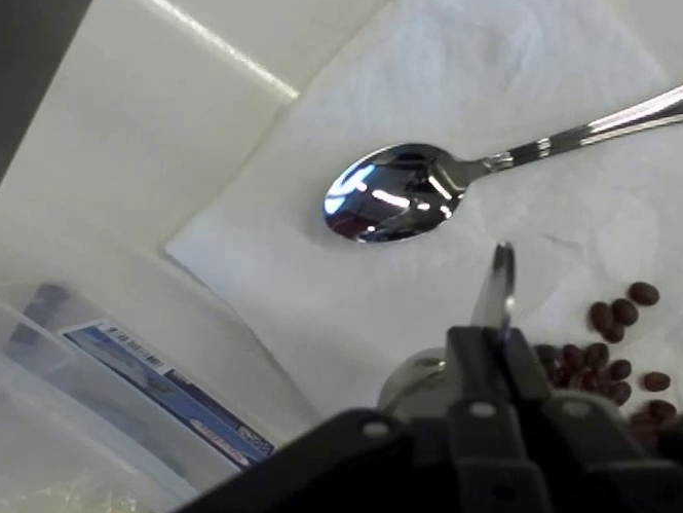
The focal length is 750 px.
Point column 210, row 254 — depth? 305mm
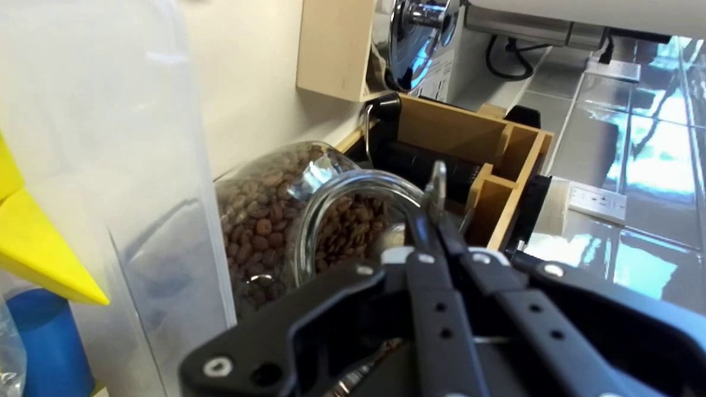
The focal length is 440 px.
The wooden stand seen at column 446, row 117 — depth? 545mm
